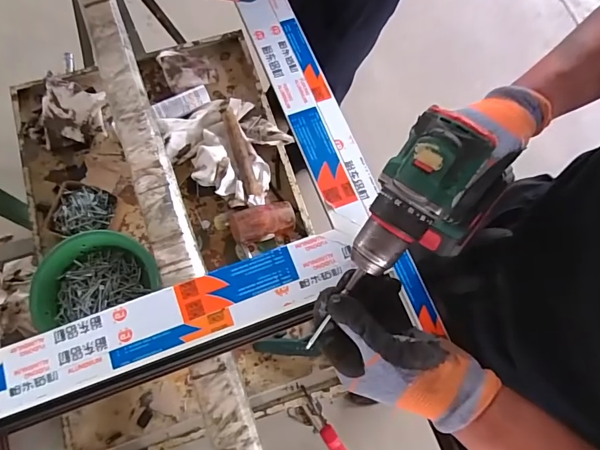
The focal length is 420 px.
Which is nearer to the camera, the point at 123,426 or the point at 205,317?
the point at 205,317

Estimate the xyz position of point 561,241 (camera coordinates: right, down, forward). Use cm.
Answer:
(20.8, 1.3, 35.5)

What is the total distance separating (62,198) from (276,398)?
0.578 meters

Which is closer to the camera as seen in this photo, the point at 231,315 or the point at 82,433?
the point at 231,315

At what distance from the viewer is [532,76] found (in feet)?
1.276

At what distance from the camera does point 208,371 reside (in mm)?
556

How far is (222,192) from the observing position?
0.840 m

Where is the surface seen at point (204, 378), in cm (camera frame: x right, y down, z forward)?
(-13.1, 20.7, 55.3)

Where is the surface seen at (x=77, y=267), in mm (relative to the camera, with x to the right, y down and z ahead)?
(-435, 82, 770)

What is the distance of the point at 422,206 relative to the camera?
1.039 ft

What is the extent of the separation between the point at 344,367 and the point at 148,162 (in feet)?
1.474

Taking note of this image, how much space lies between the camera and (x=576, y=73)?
0.375 metres

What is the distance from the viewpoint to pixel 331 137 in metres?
0.604

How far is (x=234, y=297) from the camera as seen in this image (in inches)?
20.59

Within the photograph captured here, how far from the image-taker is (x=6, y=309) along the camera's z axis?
1.295 metres

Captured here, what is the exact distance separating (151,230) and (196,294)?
0.149 meters

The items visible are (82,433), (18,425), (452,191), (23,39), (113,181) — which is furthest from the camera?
(23,39)

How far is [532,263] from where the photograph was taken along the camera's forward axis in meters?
0.363

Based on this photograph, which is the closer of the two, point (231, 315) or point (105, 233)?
point (231, 315)

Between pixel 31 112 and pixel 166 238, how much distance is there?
0.550m

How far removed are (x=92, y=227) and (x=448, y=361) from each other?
2.312ft

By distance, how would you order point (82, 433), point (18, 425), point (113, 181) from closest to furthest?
point (18, 425)
point (82, 433)
point (113, 181)

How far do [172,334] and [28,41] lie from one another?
180.2 cm
